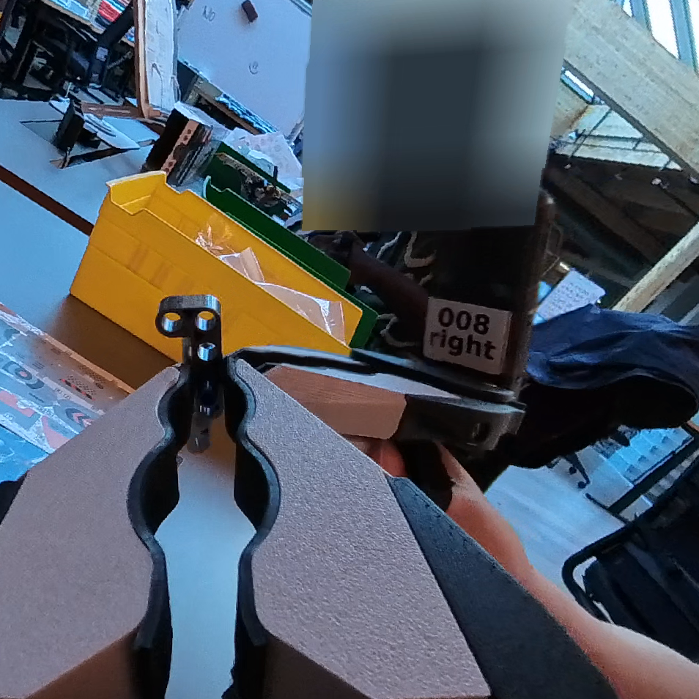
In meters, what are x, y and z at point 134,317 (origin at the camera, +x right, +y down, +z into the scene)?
(-0.194, -0.028, 0.500)

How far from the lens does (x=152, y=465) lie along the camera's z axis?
0.303 ft

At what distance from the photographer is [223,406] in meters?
0.138

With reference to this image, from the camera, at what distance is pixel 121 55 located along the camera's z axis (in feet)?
15.916

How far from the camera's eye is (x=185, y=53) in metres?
3.642

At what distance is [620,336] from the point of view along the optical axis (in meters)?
1.409

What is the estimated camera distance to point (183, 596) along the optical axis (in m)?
0.285

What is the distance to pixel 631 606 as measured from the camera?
1781 millimetres

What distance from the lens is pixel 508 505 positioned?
12.060 ft

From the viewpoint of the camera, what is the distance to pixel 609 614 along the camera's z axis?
5.970ft
